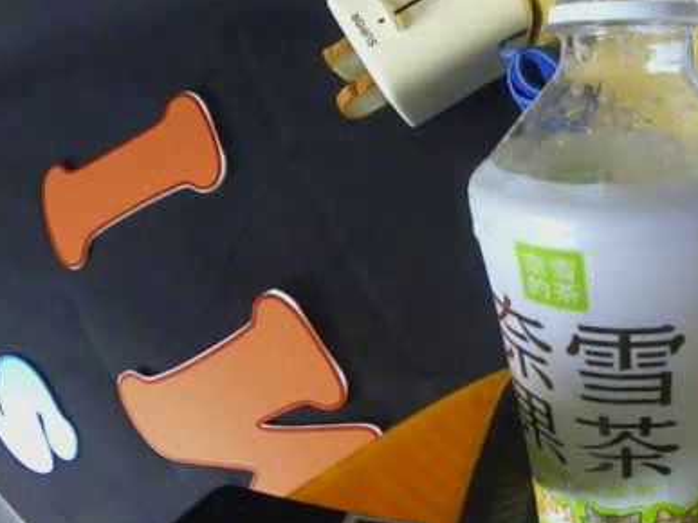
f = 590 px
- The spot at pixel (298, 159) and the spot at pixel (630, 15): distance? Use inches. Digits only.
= 25.8
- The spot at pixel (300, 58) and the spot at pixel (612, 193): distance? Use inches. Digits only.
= 28.6
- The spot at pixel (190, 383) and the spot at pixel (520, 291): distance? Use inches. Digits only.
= 27.4
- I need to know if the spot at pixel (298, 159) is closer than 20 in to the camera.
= no
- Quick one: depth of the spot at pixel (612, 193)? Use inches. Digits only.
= 3.1
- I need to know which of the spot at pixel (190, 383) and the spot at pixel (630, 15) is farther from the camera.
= spot at pixel (190, 383)
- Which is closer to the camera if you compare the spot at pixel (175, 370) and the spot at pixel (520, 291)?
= spot at pixel (520, 291)
